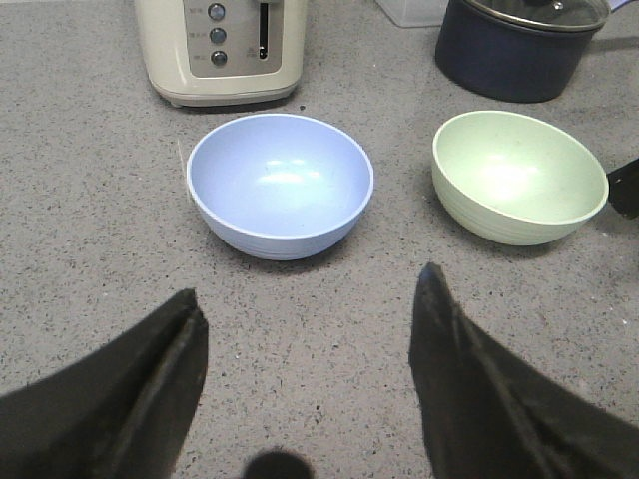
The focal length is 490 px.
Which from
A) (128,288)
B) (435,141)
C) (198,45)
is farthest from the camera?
(198,45)

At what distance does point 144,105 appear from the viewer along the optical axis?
480mm

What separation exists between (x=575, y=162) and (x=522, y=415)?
0.384 m

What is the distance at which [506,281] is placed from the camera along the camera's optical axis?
37.0 cm

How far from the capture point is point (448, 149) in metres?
0.413

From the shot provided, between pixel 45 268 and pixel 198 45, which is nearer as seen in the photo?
pixel 45 268

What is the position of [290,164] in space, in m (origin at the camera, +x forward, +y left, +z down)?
(0.407, 0.025, -0.044)

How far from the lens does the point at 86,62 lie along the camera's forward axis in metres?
0.523

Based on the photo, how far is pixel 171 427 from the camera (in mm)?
92

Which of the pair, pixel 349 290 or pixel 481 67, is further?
pixel 481 67

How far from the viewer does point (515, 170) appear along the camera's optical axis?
17.26 inches

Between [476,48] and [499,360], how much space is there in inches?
19.78

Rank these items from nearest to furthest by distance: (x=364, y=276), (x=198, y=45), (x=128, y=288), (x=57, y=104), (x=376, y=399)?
(x=376, y=399) → (x=128, y=288) → (x=364, y=276) → (x=198, y=45) → (x=57, y=104)

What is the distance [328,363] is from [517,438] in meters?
0.247

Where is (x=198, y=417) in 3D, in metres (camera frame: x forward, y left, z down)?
(0.280, 0.069, 0.114)

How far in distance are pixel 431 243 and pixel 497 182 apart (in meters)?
0.098

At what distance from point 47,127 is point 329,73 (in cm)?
29.0

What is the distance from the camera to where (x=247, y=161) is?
397 millimetres

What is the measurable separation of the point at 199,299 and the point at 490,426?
27.8 cm

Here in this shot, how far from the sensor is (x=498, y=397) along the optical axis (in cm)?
7.8

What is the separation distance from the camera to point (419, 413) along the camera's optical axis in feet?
0.957

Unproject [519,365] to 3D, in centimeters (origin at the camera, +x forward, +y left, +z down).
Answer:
(8.3, -3.4, 2.5)

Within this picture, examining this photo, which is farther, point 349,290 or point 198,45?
point 198,45
